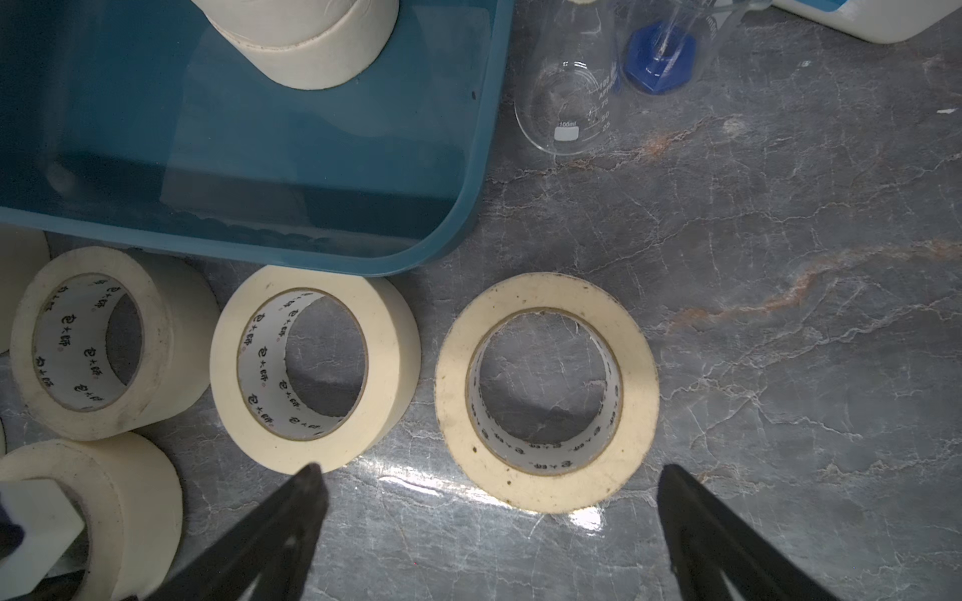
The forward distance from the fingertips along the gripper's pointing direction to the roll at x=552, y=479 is 5 centimeters.
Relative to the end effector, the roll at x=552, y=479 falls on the right.
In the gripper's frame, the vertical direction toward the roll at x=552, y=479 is down.
